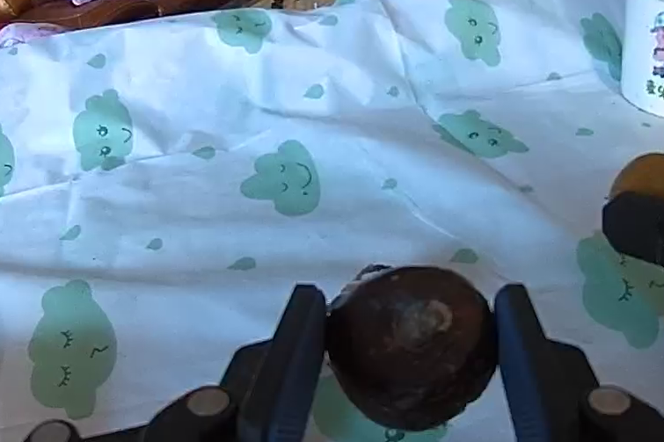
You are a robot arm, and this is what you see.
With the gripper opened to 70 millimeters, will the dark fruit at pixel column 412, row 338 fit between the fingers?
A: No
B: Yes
B
